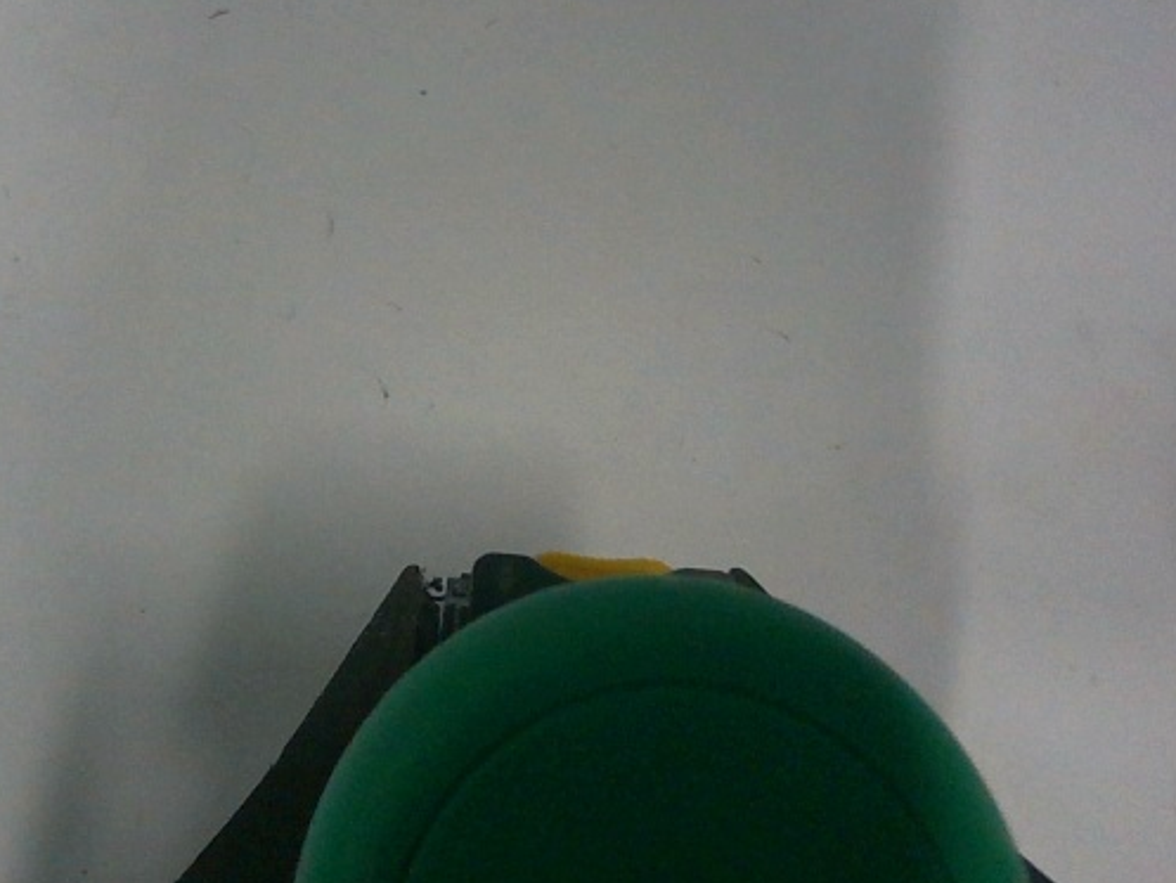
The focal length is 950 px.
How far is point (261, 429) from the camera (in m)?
0.12
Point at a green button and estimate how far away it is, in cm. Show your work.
Position in the image: (658, 768)
Edges: (344, 753), (966, 753)
Apparent span = 966 - 344 = 622 px
Physical span ≈ 4.2 cm
Depth = focal length * physical span / apparent span = 950 * 4.2 / 622 = 6.4 cm
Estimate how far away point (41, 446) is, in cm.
12.2
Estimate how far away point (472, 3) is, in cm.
14.0
